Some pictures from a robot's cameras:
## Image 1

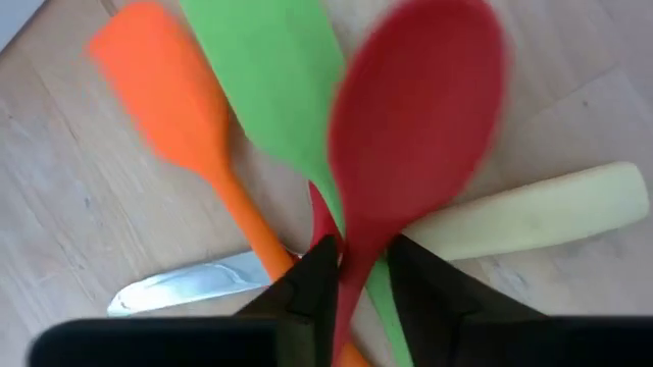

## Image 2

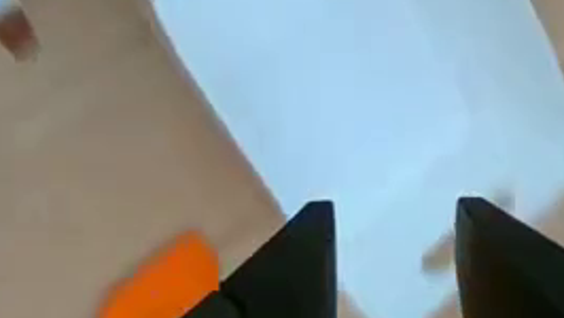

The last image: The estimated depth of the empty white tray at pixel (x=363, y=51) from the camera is 14 in.
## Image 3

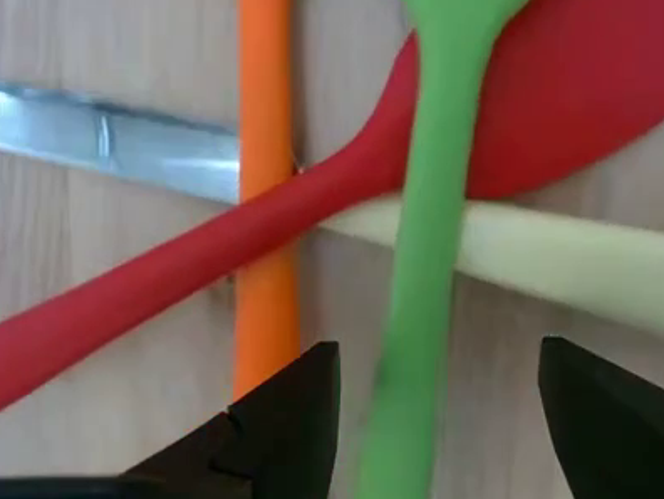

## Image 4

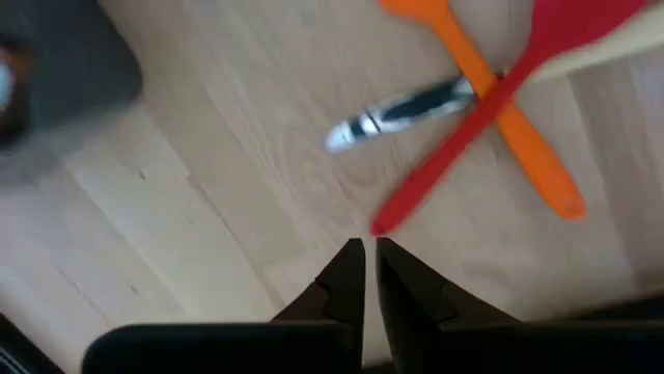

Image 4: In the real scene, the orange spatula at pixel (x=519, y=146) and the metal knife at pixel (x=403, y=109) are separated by 3 in, point to point.
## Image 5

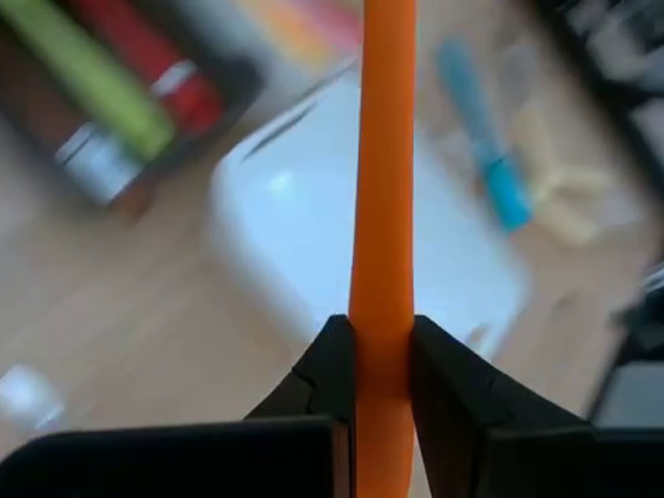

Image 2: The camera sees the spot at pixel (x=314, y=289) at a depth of 3 in.
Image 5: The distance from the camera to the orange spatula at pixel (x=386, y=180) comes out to 4 in.
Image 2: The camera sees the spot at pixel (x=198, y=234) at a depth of 13 in.
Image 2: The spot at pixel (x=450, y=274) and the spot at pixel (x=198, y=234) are 5 in apart.
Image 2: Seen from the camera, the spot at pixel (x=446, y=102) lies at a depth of 15 in.
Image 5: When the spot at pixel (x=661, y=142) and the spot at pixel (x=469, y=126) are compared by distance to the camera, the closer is the spot at pixel (x=469, y=126).
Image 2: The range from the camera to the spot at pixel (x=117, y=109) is 12 in.
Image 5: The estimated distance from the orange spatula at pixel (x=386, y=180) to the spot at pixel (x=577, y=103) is 23 in.
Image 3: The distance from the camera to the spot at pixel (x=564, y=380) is 3 in.
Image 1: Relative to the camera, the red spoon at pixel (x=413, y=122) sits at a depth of 4 in.
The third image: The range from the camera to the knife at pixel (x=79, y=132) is 5 in.
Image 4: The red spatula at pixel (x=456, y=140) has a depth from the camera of 8 in.
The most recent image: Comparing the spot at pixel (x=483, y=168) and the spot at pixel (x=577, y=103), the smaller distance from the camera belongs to the spot at pixel (x=483, y=168).
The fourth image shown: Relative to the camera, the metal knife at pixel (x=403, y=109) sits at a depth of 8 in.
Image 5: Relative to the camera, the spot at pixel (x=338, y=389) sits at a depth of 3 in.
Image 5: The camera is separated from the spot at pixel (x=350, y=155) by 14 in.
